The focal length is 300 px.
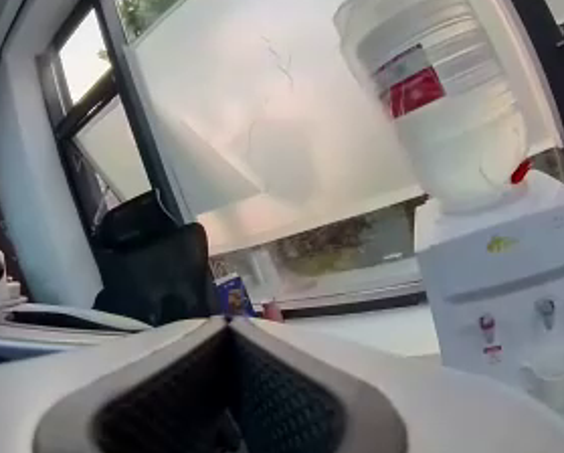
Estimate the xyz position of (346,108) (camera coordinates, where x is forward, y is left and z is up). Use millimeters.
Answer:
(1083, -250, 431)

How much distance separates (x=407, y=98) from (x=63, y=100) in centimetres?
242.5

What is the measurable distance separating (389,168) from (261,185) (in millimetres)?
541

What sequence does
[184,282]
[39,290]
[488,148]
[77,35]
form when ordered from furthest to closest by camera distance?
[39,290] → [77,35] → [184,282] → [488,148]

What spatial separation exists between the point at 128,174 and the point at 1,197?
1591 mm

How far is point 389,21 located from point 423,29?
0.198ft

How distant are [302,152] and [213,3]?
806 mm

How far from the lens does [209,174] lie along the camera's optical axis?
4.752ft

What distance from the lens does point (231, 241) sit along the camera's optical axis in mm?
1532

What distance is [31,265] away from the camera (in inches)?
82.33

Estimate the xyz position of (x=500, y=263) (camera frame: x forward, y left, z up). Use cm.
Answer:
(47.6, -36.3, -7.1)

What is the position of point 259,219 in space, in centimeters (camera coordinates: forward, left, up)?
(141.5, 10.1, 3.1)

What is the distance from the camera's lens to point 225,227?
151.9cm

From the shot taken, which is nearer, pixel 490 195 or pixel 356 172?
pixel 490 195

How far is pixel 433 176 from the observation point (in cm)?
54.6

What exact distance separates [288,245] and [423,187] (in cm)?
99.0

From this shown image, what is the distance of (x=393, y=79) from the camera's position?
0.498 m

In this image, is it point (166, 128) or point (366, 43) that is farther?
point (166, 128)

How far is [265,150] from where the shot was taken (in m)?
1.278

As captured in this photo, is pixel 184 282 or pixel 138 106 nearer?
pixel 184 282

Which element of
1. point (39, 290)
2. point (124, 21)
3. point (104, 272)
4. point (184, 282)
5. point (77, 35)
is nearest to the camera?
point (184, 282)

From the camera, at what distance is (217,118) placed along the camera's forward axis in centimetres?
132.2

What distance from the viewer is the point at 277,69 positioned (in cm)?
113.1
